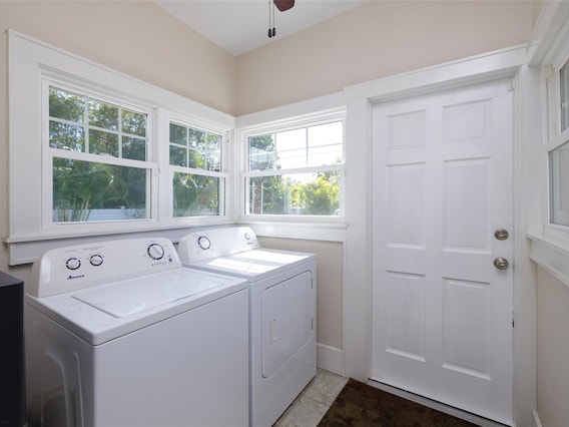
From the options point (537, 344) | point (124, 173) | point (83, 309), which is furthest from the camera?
point (124, 173)

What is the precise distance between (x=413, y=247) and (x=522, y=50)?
50.0 inches

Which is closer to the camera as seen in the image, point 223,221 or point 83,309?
point 83,309

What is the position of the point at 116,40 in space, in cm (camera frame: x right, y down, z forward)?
(-110, -113, 178)

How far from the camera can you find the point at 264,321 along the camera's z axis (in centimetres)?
154

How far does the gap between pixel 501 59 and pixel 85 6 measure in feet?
8.02

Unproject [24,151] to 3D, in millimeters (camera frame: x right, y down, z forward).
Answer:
(-1341, -318, 1405)

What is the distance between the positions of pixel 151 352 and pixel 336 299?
1465mm

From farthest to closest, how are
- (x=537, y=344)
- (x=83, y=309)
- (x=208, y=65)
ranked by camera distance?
1. (x=208, y=65)
2. (x=537, y=344)
3. (x=83, y=309)

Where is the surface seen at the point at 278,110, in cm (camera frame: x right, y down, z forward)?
(-5, -89, 239)

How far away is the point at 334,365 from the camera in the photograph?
7.03ft

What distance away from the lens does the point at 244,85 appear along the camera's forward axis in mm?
2673

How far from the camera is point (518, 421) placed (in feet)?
5.17

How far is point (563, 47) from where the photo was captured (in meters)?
1.26

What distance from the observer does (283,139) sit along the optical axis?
2533 mm

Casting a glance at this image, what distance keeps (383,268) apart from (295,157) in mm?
1176

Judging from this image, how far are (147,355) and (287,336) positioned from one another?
3.09ft

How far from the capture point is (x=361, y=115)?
2.01 metres

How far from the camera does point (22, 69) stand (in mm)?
1389

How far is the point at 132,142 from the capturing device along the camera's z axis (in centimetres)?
196

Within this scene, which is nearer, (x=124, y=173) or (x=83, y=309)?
(x=83, y=309)

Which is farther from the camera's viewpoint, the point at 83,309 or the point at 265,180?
the point at 265,180

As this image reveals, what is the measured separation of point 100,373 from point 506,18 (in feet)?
8.40
